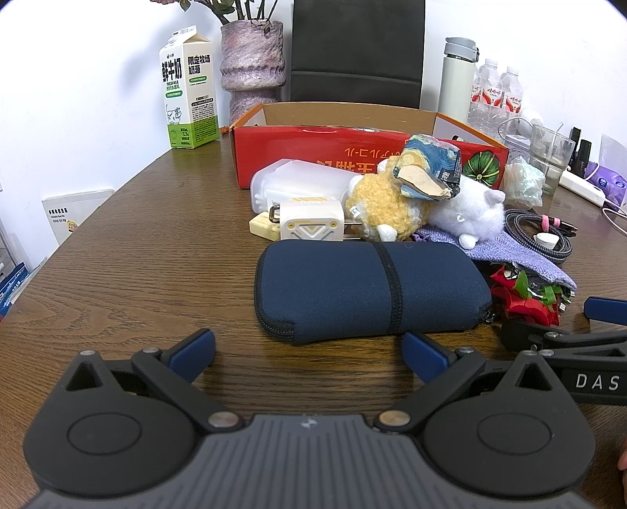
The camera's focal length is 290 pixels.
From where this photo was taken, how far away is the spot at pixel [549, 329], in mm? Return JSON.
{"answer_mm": 109}
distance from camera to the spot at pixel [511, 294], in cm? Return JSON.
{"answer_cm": 14.6}
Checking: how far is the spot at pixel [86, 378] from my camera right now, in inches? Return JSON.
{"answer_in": 2.7}
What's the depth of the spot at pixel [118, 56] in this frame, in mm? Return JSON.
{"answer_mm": 494}
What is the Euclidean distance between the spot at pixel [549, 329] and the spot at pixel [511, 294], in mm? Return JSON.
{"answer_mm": 40}
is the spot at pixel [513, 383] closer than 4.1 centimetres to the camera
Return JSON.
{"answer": false}
